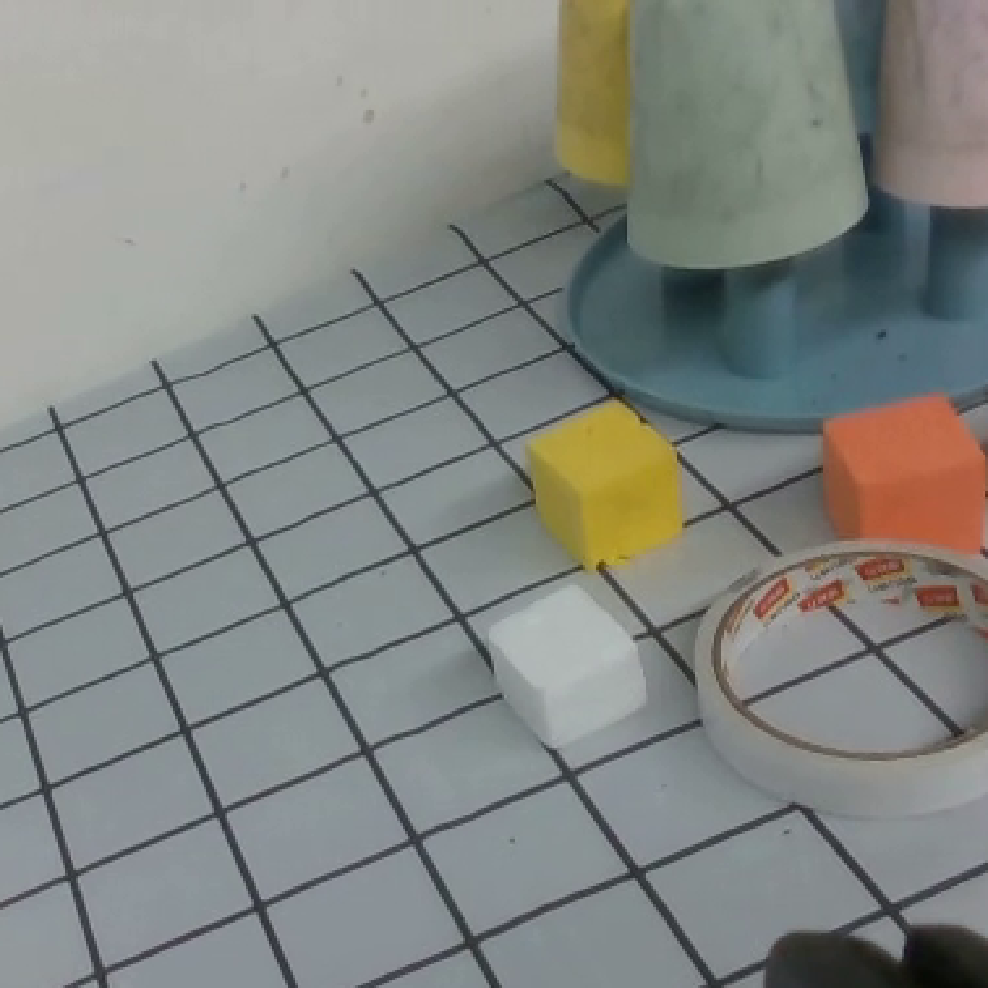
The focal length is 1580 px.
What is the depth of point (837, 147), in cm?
49.1
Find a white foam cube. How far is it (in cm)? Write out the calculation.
Location: (568, 665)
Edges: (536, 604), (598, 728)
Apparent span = √((598 - 536)² + (728 - 604)²) = 139 px
Actual span ≈ 4.0 cm
Distance = focal length × actual span / apparent span = 1580 × 4.0 / 139 = 45.5 cm
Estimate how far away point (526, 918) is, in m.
0.419
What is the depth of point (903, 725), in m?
0.436
